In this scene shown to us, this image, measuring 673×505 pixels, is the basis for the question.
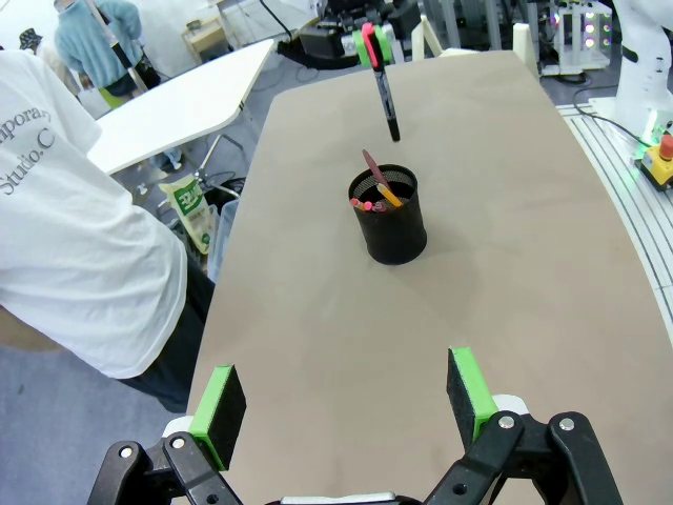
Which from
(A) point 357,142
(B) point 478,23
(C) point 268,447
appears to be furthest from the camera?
(B) point 478,23

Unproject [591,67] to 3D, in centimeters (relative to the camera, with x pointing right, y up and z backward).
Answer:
(173.2, 134.3, -196.7)

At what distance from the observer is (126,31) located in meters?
1.95

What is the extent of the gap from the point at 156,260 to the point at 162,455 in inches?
24.98

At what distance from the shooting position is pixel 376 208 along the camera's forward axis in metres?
0.41

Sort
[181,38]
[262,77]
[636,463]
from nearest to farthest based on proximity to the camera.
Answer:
[636,463], [262,77], [181,38]

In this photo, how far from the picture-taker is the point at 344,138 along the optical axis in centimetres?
69.1

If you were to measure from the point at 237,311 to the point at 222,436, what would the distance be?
0.42 metres

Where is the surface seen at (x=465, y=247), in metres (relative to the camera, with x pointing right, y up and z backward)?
(0.162, 0.020, -0.474)

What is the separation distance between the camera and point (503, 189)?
51.1cm

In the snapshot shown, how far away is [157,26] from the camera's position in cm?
358.2

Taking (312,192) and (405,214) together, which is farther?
(312,192)

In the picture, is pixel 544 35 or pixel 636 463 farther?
pixel 544 35

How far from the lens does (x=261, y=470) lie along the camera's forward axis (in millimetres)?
378

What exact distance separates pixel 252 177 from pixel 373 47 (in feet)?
1.43

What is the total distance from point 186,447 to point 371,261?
42.5 centimetres

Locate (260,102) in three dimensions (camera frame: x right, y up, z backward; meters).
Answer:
(-0.657, 1.319, -2.901)

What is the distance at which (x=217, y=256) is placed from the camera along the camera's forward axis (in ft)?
5.75

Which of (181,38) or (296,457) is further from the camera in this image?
(181,38)

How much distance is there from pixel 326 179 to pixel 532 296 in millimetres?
381

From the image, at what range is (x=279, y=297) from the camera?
1.687 ft

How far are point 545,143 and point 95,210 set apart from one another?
75.7cm

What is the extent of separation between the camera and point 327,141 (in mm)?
701
